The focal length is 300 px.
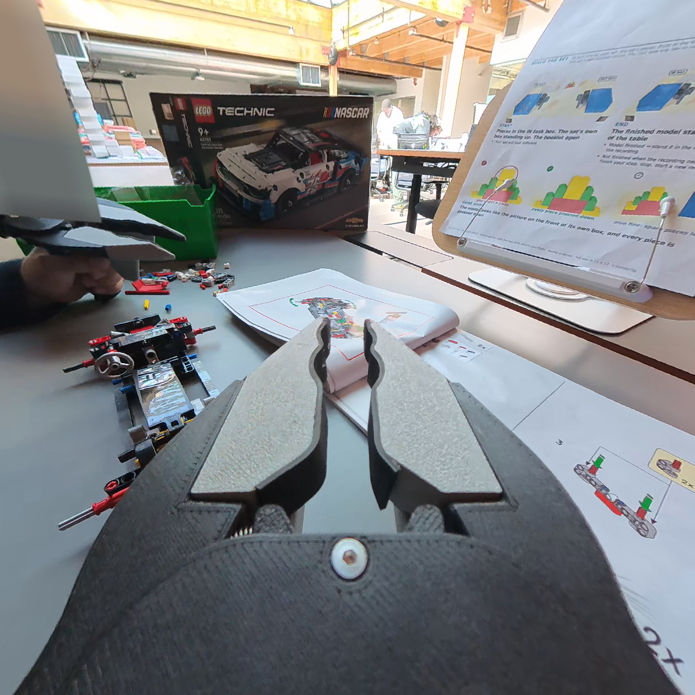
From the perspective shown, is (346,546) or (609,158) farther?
(609,158)

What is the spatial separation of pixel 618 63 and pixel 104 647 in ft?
1.866

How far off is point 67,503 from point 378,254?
0.562 metres

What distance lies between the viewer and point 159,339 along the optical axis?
0.266 metres

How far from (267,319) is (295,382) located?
271 millimetres

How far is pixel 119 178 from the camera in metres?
1.131

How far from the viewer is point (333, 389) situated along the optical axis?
0.256 meters

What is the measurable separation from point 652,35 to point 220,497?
56.7cm

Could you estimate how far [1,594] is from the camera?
0.148m

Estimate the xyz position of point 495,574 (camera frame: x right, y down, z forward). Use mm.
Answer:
(24, 36, 48)

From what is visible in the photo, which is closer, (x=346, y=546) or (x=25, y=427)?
(x=346, y=546)

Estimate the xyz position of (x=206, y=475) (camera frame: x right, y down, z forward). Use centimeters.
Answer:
(-3.1, 2.8, 6.6)

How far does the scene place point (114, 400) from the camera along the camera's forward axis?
0.259 m

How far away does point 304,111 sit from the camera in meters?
0.637

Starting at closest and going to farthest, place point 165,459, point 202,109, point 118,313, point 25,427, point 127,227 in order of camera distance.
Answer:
point 165,459 < point 25,427 < point 127,227 < point 118,313 < point 202,109

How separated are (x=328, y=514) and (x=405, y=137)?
3.860 m

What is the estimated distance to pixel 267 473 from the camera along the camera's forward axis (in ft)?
0.219

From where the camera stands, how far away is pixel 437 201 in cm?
234.8

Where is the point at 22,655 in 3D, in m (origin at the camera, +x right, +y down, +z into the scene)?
(-0.142, 0.134, 0.130)

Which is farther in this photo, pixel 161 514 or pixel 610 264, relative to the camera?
pixel 610 264

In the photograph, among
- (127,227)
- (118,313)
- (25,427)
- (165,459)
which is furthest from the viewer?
(118,313)

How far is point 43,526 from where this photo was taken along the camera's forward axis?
17.4cm

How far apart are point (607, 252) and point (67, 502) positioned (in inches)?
19.93
